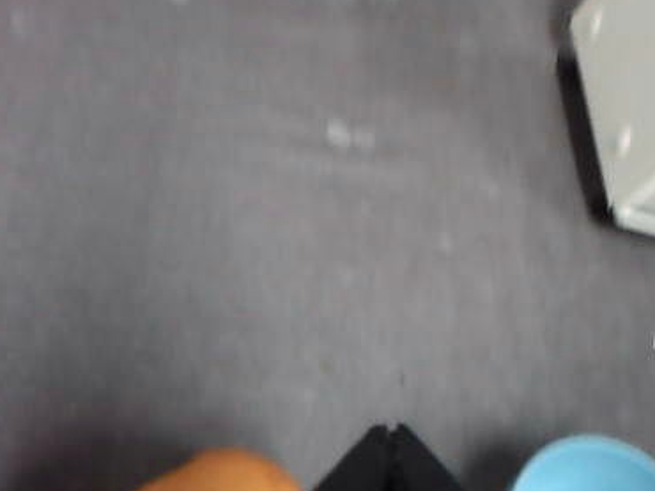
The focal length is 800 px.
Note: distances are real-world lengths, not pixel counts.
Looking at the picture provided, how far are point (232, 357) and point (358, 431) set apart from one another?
0.073m

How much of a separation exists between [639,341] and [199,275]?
284 millimetres

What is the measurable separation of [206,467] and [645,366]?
30.8cm

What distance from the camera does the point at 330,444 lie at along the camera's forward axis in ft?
1.278

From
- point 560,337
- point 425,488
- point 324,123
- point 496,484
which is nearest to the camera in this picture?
point 425,488

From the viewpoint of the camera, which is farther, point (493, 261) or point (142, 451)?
point (493, 261)

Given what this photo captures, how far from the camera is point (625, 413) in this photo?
466 millimetres

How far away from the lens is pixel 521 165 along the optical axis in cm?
55.7

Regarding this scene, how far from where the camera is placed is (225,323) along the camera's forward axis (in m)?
0.406

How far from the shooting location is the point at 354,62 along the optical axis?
0.554 m

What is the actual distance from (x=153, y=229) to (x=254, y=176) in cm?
7.2

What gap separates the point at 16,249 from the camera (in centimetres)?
39.0

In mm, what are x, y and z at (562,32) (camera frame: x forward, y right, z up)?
(670, 196, 177)

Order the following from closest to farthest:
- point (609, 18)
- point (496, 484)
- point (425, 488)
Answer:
point (425, 488), point (496, 484), point (609, 18)

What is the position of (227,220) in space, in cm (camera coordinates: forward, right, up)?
(44.2, -5.4, 1.3)

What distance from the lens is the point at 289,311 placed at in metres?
0.424

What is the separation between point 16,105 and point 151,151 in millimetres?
69

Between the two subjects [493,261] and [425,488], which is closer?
[425,488]

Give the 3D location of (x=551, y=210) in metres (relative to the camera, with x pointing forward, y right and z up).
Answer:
(0.543, 0.153, 0.024)

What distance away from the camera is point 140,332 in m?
0.388

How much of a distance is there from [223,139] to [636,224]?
0.273m

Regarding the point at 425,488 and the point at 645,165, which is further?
the point at 645,165

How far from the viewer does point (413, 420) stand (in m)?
0.414
